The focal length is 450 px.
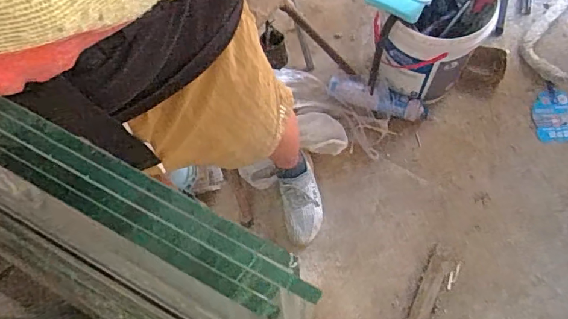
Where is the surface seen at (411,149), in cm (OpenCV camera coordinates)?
(39.8, -3.0, 136.8)

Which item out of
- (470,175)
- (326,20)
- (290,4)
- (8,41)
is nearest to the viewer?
(8,41)

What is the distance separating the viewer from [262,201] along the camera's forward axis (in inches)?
55.67

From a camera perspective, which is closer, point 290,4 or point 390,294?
point 290,4

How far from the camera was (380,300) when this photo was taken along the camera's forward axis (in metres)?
1.256

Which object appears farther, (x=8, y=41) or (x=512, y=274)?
(x=512, y=274)

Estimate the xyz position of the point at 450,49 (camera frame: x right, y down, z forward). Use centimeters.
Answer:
(42.6, -28.0, 110.8)

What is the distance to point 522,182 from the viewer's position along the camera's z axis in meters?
1.332

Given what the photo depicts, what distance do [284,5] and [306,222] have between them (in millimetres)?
634

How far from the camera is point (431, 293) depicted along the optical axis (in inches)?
48.42

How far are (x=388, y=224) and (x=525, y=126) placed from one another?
54.8 centimetres

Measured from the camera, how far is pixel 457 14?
121.5 centimetres

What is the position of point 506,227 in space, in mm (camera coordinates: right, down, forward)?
(660, 202, 1282)

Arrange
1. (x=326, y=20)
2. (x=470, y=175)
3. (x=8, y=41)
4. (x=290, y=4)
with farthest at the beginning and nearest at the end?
(x=326, y=20) → (x=470, y=175) → (x=290, y=4) → (x=8, y=41)

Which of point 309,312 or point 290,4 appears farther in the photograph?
point 309,312

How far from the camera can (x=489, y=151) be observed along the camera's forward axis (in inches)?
53.89

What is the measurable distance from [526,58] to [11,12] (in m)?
1.591

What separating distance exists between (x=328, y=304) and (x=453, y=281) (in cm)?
35.6

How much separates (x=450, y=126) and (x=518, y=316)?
0.584 meters

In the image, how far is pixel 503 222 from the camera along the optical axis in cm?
128.7

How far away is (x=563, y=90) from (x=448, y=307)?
78.2 centimetres

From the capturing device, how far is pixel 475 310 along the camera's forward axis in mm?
1212

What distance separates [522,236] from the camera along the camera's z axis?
4.159ft
